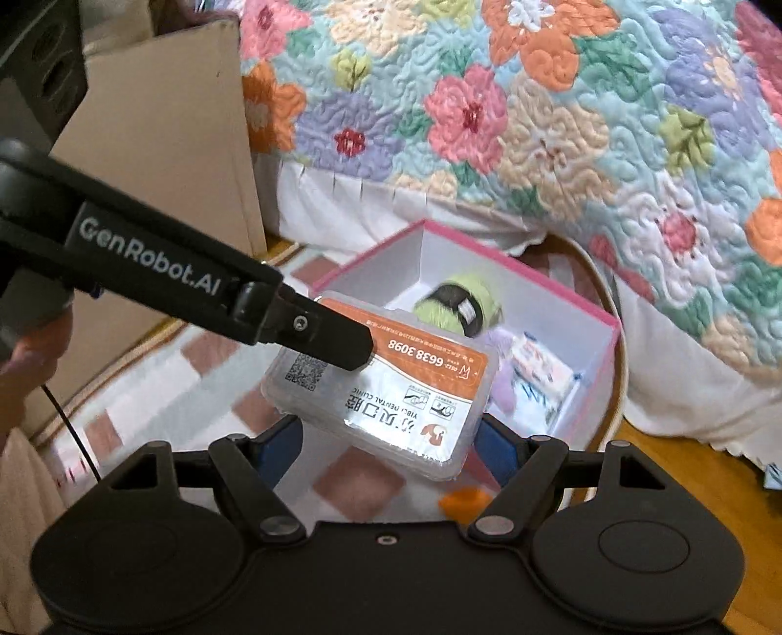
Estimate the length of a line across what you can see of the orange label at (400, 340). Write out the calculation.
Actual size ≈ 1.5 cm
Edge pixels: (392, 364), (406, 325)
Size in the image = √((406 − 392)² + (364 − 325)²) = 41 px
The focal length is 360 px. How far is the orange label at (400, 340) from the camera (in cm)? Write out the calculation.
Depth = focal length × actual size ÷ size in the image = 360 × 1.5 ÷ 41 = 13.2 cm
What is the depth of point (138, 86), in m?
0.263
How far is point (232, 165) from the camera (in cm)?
43.9
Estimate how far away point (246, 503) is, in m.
0.061
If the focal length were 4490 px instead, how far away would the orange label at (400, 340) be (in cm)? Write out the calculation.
Depth = focal length × actual size ÷ size in the image = 4490 × 1.5 ÷ 41 = 164.3 cm
